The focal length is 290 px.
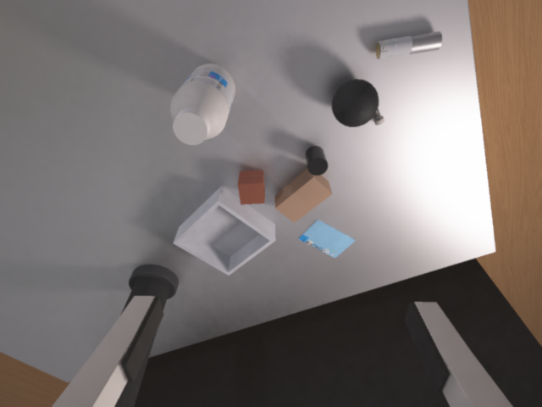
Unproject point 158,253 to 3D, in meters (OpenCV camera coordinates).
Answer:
(-0.204, 0.090, 0.534)

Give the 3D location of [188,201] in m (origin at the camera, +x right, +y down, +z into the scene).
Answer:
(-0.130, -0.003, 0.464)

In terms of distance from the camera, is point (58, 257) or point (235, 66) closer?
point (235, 66)

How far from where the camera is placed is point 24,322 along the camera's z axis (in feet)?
2.188

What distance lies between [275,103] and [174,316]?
1.712 feet

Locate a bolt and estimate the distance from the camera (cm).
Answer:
[378, 118], 37.4 cm

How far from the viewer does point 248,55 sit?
339mm

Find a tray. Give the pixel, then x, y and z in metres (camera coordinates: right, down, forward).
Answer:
[225, 232], at (-0.077, 0.050, 0.500)

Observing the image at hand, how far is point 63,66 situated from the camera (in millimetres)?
345

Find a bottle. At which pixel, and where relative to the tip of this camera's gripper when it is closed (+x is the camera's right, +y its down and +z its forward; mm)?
(202, 104), offset (-67, -134, 142)

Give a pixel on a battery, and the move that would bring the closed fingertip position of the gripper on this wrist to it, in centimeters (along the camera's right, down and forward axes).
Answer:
(408, 45), offset (14.4, -21.5, 19.2)

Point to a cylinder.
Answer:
(316, 160)

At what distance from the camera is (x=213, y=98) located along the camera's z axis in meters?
0.275

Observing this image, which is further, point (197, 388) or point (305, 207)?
point (197, 388)

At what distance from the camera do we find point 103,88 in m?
0.360

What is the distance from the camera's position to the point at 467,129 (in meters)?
0.394

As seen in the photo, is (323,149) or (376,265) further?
(376,265)

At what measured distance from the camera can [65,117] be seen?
0.382m

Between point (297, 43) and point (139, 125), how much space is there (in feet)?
0.741

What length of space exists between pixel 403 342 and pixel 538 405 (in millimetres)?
227

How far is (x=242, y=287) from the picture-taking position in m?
0.595

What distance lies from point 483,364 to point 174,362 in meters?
0.832

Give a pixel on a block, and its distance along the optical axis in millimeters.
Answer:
[302,195], 418 millimeters
